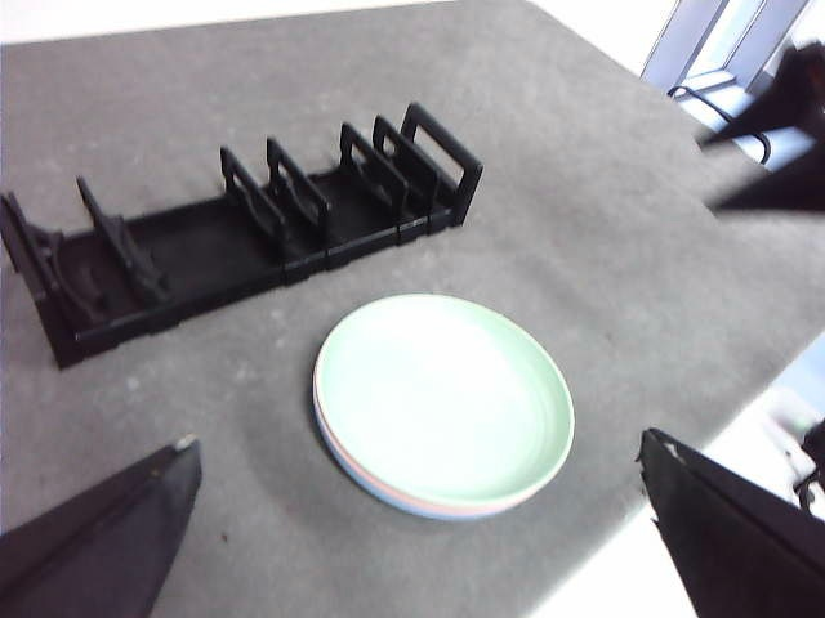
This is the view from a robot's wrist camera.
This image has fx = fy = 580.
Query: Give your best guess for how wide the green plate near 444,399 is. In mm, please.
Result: About 209 mm.
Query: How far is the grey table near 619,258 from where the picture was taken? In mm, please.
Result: The camera is 677 mm from the grey table near 619,258.
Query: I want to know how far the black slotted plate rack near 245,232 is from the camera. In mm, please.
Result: Estimated at 555 mm.
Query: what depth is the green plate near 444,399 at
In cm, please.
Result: Close to 48.6 cm.
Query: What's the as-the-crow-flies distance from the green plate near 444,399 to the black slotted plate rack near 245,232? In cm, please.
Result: They're about 24.7 cm apart.
